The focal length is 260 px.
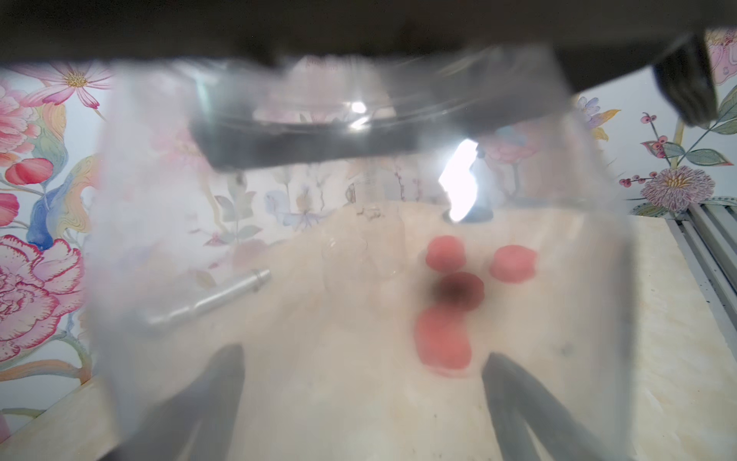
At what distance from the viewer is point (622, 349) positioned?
29.8cm

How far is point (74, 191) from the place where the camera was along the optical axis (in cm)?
34.3

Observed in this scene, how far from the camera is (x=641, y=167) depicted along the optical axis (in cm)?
52.1

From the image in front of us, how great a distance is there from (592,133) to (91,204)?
89.1 cm

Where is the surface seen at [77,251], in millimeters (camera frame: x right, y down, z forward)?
(-393, 35, 352)

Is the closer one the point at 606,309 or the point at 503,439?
the point at 503,439

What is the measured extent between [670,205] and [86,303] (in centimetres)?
103.3

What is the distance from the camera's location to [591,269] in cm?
39.0

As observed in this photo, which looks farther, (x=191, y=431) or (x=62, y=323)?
(x=62, y=323)

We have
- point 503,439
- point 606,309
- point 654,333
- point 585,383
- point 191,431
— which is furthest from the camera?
point 606,309

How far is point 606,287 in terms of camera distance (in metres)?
0.368

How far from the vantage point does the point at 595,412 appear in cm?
25.3

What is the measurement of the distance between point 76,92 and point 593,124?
0.873 meters

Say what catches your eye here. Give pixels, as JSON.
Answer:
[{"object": "blurred jar", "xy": [358, 239]}]

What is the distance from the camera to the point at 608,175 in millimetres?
550

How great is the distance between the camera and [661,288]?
0.357 metres

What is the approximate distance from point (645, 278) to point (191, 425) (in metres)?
0.548

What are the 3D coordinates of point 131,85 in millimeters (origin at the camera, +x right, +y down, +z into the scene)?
(-356, -198, 392)
